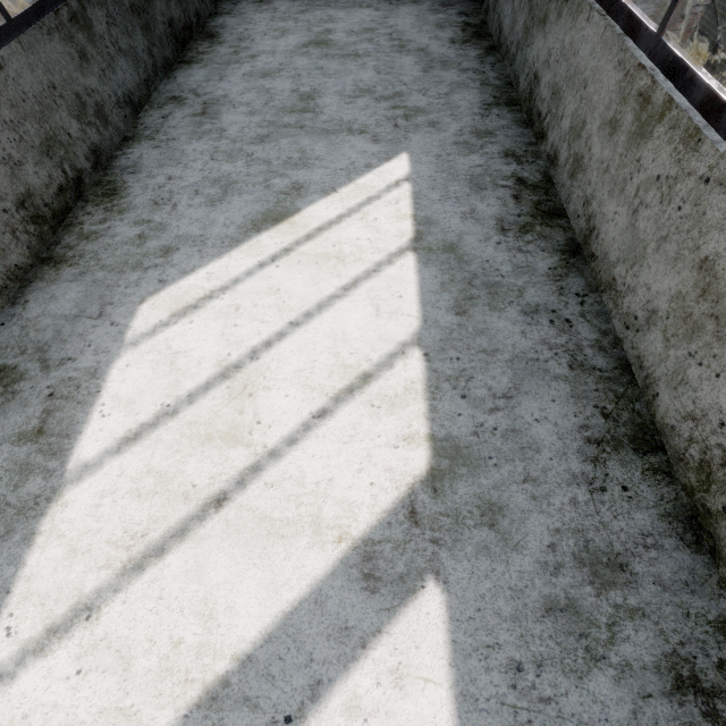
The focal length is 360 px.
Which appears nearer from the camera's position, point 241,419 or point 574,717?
point 574,717

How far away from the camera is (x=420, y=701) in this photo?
1.16 m

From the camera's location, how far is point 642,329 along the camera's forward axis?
1.68 metres

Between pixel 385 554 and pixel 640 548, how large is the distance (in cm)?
96

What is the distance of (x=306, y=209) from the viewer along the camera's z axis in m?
2.51

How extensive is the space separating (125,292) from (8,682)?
1786 millimetres

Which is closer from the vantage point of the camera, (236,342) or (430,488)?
(430,488)

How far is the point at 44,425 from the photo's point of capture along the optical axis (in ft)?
5.67

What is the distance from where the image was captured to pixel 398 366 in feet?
5.96

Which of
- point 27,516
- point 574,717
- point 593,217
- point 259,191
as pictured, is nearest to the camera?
point 574,717

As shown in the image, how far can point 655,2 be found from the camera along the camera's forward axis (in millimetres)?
5582

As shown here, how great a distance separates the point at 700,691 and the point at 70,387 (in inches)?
110

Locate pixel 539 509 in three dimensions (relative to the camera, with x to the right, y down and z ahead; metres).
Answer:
(0.70, 0.58, 1.44)

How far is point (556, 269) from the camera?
2.11 m

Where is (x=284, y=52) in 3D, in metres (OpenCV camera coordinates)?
(-0.86, -3.37, 3.94)

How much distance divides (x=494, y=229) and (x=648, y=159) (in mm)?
813

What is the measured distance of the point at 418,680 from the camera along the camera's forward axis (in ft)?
3.91

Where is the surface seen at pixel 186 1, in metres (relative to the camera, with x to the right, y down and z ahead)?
(-2.02, -4.14, 4.16)

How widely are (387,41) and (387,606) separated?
16.9 feet

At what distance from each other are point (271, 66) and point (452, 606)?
4828mm

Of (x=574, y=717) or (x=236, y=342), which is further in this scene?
(x=236, y=342)

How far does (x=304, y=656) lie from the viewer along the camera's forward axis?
4.05 ft

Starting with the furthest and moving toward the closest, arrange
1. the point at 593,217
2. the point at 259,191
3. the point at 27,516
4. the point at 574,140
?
the point at 259,191, the point at 574,140, the point at 593,217, the point at 27,516
